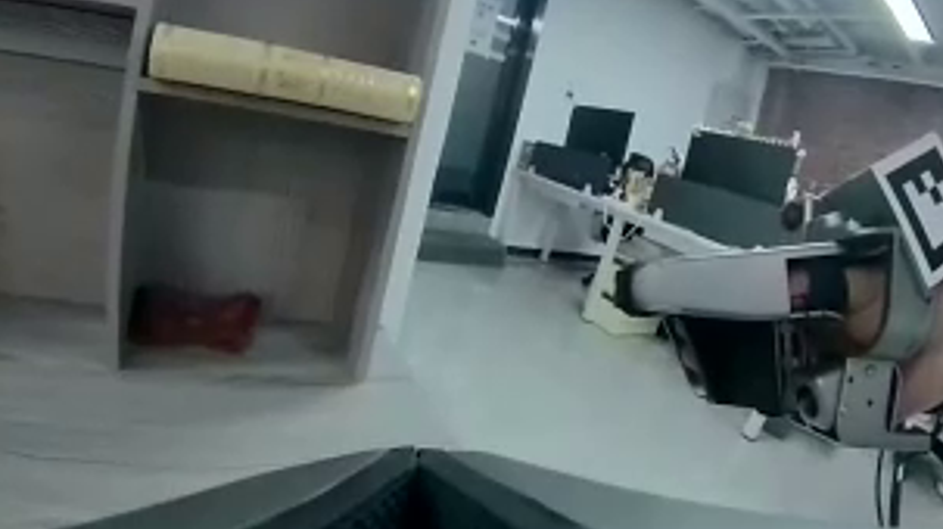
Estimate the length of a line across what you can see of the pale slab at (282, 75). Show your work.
Real span ≈ 22.9 cm
Endpoints: (147, 50), (417, 101)
Apparent span = sqrt((417 - 147)^2 + (101 - 50)^2) = 275 px
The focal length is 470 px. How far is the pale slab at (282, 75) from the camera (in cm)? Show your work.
Depth = focal length * real span / apparent span = 470 * 22.9 / 275 = 39.1 cm
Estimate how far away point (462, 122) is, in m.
3.805
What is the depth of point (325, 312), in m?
0.630
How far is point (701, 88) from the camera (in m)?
4.480
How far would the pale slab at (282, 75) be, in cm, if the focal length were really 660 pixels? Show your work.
Depth = focal length * real span / apparent span = 660 * 22.9 / 275 = 55.0 cm
